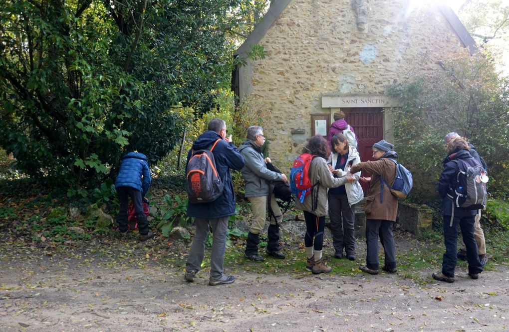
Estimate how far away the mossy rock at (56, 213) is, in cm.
780.9
